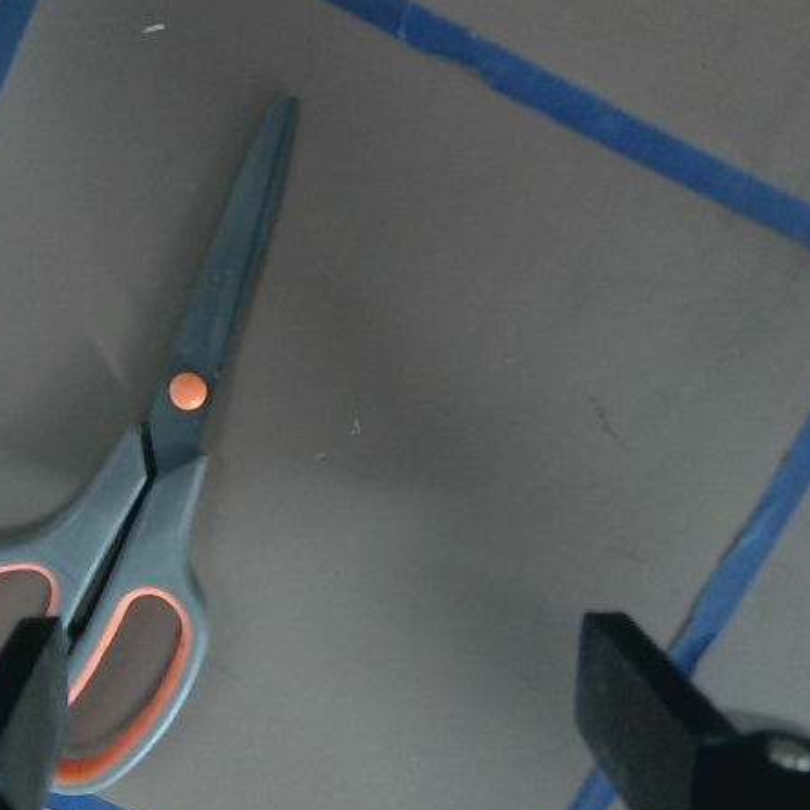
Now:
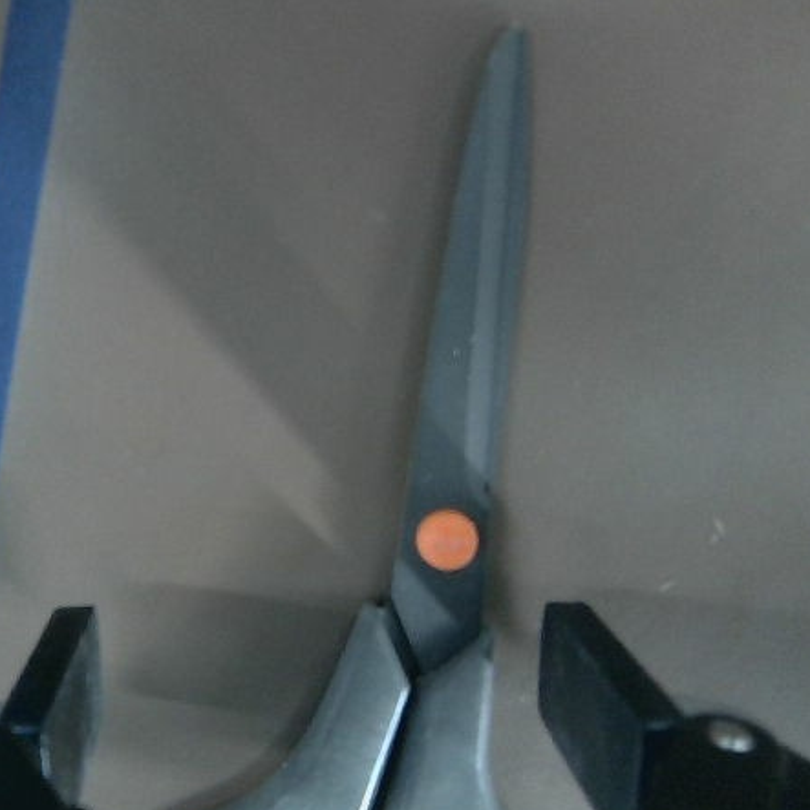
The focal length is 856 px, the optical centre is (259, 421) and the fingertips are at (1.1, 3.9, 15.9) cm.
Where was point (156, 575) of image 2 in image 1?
[7, 375]
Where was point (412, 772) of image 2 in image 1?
[137, 531]
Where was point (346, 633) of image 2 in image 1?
[117, 438]
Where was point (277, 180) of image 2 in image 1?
[134, 148]
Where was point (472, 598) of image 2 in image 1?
[196, 431]
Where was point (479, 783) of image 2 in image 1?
[178, 547]
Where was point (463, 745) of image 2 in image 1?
[172, 521]
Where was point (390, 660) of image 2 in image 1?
[139, 460]
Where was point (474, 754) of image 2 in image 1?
[178, 528]
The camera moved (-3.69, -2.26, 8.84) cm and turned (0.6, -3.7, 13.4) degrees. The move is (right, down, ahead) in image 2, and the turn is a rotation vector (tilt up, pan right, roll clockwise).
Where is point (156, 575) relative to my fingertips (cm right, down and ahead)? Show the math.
In image 1: (7, 375)
Lens distortion: small
Corrected for the turn = (7, 375) rotated by (-0.6, 3.7, -13.4) degrees = (63, 437)
Shift in y = 437 − 575 = -138 px
Pixels from centre = 437 − 421 = 16 px
Depth = (focal length × move down − pixels from centre × move ahead) ÷ shift = (856 × (-2.26) − 16 × 8.84) ÷ (-138) = (-1934.56 − 141.44) ÷ (-138) = -2076 ÷ (-138) = 15.0 cm
Right of the camera = (x − centre x) × depth ÷ focal length = (156 − 259) × 15.0 ÷ 856 = -1.8 cm
Down from the camera = (y − centre y) × depth ÷ focal length = (575 − 421) × 15.0 ÷ 856 = 2.7 cm
Offset = (right, down, depth) − fingertips = (-1.8, 2.7, 15.0) − (1.1, 3.9, 15.9) = (-2.9, -1.2, -0.9) cm
Would the fingertips close on that exact spot? maybe
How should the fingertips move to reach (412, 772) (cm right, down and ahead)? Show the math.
In image 1: (137, 531)
Lens distortion: small
Corrected for the turn = (137, 531) rotated by (-0.6, 3.7, -13.4) degrees = (222, 558)
Shift in y = 558 − 772 = -214 px
Pixels from centre = 558 − 421 = 137 px
Depth = (focal length × move down − pixels from centre × move ahead) ÷ shift = (856 × (-2.26) − 137 × 8.84) ÷ (-214) = (-1934.56 − 1211.08) ÷ (-214) = -3145.64 ÷ (-214) = 14.7 cm
Right of the camera = (x − centre x) × depth ÷ focal length = (412 − 259) × 14.7 ÷ 856 = 2.6 cm
Down from the camera = (y − centre y) × depth ÷ focal length = (772 − 421) × 14.7 ÷ 856 = 6.0 cm
Offset = (right, down, depth) − fingertips = (2.6, 6.0, 14.7) − (1.1, 3.9, 15.9) = (1.5, 2.1, -1.2) cm
Would the fingertips close on that exact spot? no
